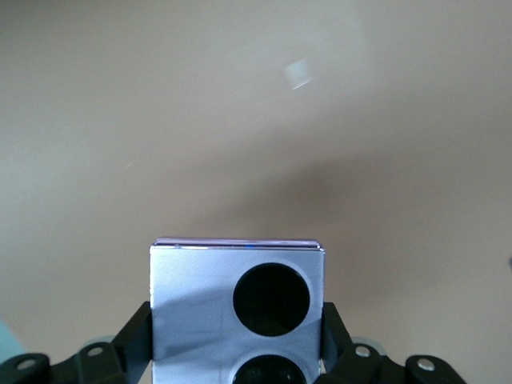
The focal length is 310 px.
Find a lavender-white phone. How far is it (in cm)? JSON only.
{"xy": [237, 307], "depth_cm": 12.5}
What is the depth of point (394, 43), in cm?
37.9
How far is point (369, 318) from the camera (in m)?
0.507
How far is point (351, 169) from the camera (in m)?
0.433
